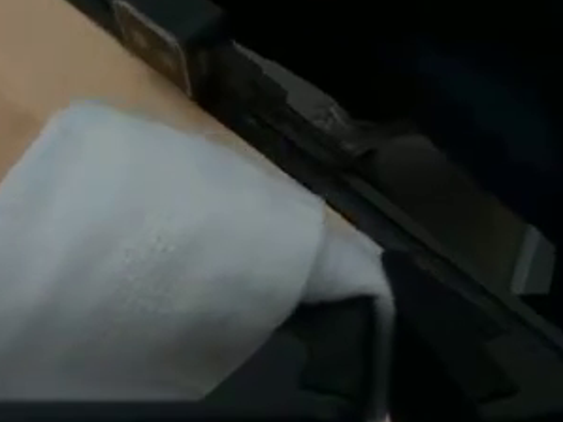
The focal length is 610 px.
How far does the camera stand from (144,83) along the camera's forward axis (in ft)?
1.03

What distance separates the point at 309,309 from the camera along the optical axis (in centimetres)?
8.1

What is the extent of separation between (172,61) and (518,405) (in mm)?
251

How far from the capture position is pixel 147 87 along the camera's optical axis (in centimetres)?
31.3

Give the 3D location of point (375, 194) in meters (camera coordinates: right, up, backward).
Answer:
(0.044, 0.008, -0.284)

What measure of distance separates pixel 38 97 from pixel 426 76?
1.263 feet

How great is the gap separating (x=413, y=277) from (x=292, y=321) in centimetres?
2.4

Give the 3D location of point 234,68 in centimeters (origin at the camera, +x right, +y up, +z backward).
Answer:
(-2.1, 6.5, -27.9)

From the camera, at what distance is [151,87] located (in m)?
0.31

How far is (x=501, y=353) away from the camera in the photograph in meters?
0.07

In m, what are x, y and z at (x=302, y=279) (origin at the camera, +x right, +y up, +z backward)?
(0.003, -0.010, -0.089)

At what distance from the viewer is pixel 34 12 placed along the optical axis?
33.3 cm

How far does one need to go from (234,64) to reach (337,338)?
0.22 meters

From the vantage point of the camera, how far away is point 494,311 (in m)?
0.26

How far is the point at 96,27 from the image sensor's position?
1.073ft

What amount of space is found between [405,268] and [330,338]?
29mm

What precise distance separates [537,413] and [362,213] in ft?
0.75

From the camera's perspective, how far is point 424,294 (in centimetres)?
8.7
